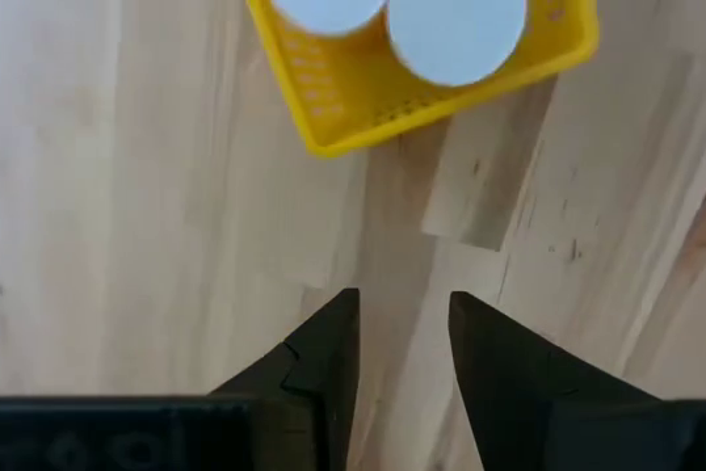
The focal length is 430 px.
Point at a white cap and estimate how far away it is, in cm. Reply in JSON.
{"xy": [454, 37], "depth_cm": 14.3}
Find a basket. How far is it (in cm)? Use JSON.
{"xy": [358, 99], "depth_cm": 20.7}
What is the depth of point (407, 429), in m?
0.266
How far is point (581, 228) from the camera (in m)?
0.224
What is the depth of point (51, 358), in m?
0.273
